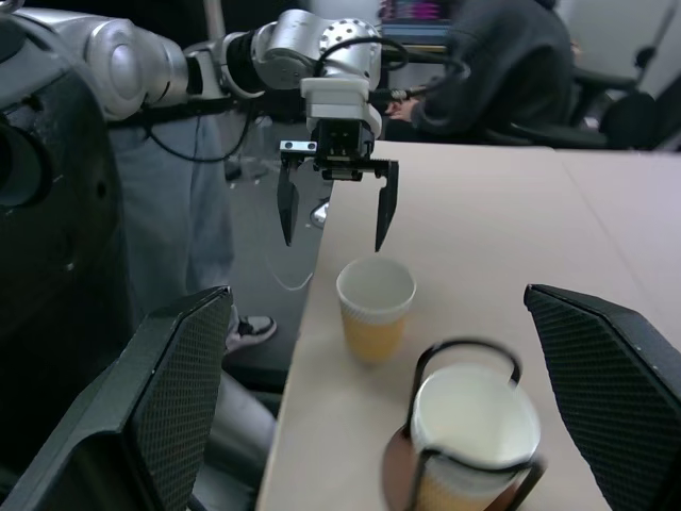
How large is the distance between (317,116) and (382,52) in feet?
0.351

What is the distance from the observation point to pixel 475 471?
223 millimetres

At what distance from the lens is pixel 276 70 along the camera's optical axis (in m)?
0.397

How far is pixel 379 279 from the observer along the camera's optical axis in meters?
0.406

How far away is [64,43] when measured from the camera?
0.302 m

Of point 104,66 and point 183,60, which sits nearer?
point 104,66

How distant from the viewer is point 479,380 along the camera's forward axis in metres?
0.281

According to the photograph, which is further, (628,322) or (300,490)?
(300,490)

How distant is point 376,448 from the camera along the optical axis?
0.348 metres

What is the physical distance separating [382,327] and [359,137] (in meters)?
0.163

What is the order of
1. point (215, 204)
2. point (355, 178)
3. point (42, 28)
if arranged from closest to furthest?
point (42, 28), point (355, 178), point (215, 204)

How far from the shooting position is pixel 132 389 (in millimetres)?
62

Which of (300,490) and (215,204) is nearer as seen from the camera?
(300,490)

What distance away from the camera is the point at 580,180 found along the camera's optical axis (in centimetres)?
70.2

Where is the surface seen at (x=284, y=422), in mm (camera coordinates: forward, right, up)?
(368, -44, -147)

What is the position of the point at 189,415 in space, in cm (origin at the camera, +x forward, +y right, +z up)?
(7.5, -2.6, -2.9)

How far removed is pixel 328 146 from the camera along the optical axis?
359 mm

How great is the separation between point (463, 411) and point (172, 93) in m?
0.399

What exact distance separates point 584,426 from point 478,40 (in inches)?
44.42

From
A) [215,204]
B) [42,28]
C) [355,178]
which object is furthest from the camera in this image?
[215,204]

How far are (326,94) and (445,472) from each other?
0.280 metres

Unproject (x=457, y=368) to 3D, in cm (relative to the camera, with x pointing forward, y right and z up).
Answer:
(28.3, 8.2, -7.7)

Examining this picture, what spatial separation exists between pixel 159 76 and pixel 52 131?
0.557 feet
